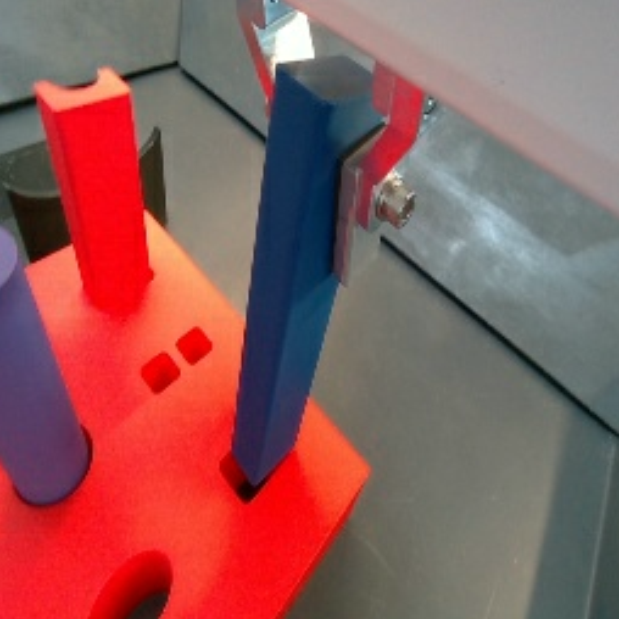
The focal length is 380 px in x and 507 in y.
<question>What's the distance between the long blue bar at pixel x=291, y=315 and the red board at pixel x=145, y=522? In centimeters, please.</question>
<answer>About 11.5 centimeters.</answer>
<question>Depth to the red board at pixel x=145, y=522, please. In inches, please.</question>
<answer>Estimated at 7.4 inches.</answer>
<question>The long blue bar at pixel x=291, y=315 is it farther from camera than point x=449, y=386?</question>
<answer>No.</answer>
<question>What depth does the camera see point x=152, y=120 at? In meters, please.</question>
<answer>Somewhere near 0.474 meters.</answer>
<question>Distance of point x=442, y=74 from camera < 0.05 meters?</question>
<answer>No.</answer>
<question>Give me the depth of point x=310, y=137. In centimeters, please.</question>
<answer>Maybe 11.6 centimeters.</answer>
